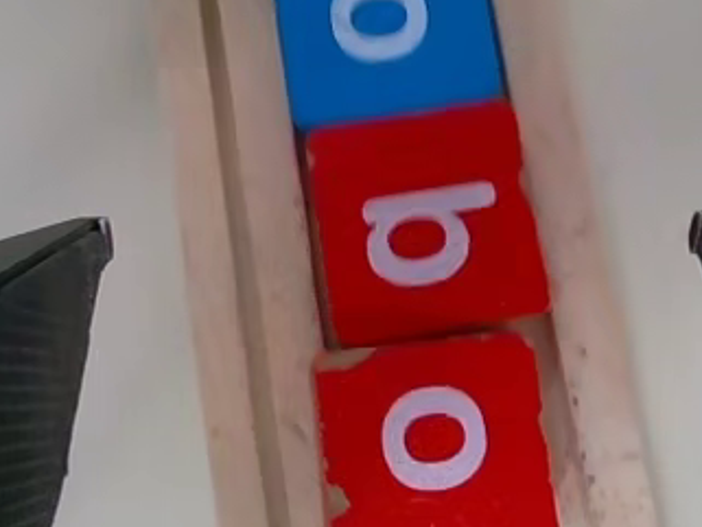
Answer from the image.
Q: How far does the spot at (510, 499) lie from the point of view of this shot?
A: 11.4 centimetres
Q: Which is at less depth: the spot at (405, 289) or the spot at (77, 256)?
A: the spot at (77, 256)
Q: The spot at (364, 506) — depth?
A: 11.4 centimetres
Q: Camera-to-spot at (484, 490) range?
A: 11.4 centimetres
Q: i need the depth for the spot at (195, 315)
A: 12.2 centimetres
